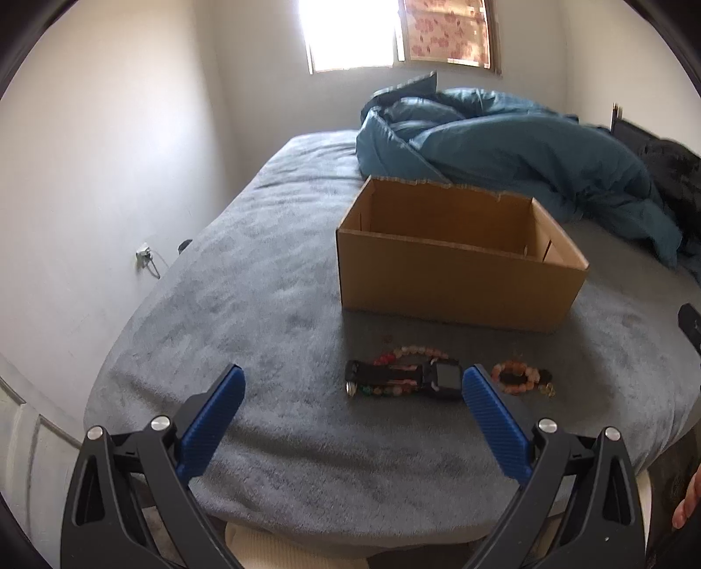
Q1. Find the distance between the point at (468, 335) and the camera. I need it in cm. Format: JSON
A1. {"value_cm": 30.1}

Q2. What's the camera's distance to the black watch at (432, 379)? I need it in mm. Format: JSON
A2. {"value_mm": 238}

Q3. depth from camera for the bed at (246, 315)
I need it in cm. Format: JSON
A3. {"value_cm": 34.1}

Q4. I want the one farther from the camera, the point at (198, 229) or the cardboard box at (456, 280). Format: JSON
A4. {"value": "point at (198, 229)"}

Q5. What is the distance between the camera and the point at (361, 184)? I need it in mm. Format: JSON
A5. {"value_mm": 721}

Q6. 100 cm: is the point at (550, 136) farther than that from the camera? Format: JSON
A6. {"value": false}

